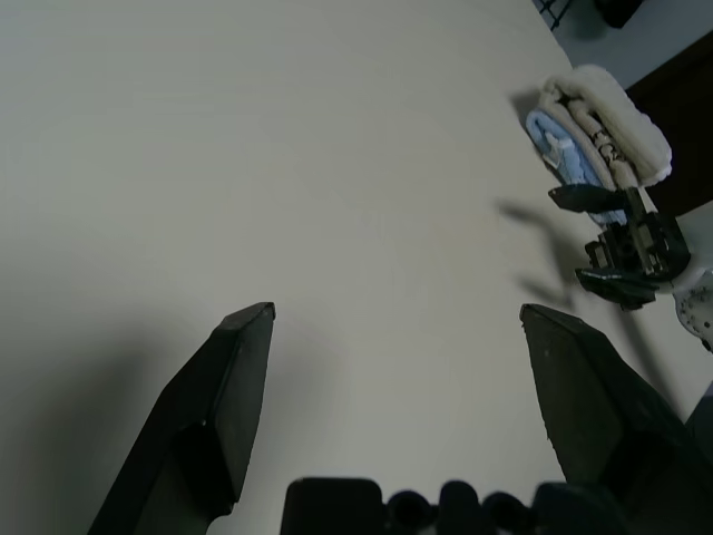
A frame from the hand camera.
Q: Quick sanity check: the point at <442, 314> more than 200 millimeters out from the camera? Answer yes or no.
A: yes
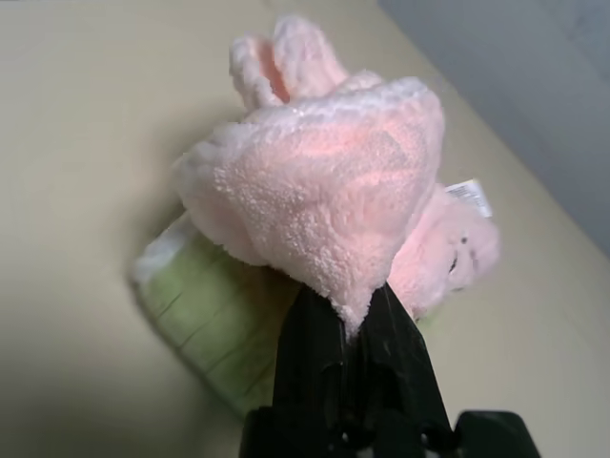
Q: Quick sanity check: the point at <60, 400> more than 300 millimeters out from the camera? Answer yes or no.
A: no
